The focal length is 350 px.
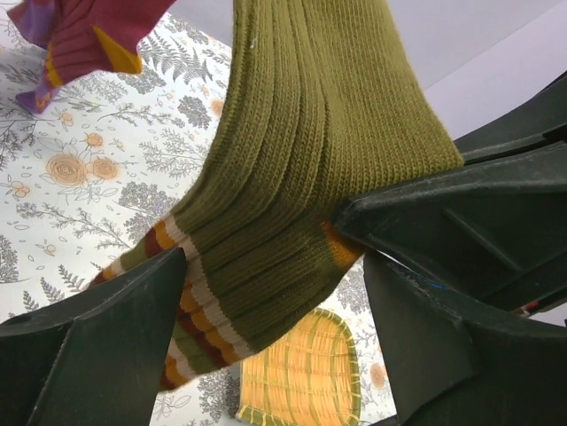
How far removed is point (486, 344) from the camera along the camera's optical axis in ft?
0.197

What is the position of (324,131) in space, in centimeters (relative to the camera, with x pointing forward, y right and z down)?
(10.4, 1.4, -2.5)

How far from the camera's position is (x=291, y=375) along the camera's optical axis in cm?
46.2

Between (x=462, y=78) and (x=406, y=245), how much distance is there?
2.997 feet

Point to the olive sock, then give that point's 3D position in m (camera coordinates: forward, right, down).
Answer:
[310, 116], at (0.103, 0.010, -0.029)

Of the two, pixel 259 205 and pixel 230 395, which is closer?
pixel 259 205

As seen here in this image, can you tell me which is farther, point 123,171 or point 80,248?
point 123,171

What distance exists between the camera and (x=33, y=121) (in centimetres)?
37.7

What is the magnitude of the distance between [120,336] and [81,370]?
0.017 m

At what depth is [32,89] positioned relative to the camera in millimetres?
391

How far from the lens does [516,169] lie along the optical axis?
4.24 inches

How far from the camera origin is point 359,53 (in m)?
0.118

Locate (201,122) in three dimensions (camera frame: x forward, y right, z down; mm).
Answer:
(553, -119, -150)

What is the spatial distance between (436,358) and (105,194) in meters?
0.400

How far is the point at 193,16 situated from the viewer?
2.124 feet

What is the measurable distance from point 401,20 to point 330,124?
2.537 ft

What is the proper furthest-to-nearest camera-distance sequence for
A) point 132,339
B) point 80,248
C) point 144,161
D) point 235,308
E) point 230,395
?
point 144,161 → point 230,395 → point 80,248 → point 235,308 → point 132,339

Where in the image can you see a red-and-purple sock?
(81, 36)

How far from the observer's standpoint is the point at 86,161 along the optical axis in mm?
400
